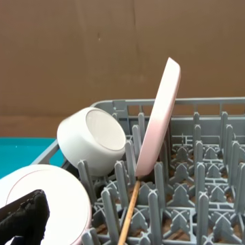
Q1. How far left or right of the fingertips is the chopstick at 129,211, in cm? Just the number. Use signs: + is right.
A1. -3.2

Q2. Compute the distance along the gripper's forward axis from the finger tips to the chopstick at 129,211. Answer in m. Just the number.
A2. 0.146

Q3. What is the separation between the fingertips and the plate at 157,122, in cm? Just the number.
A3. 16.9

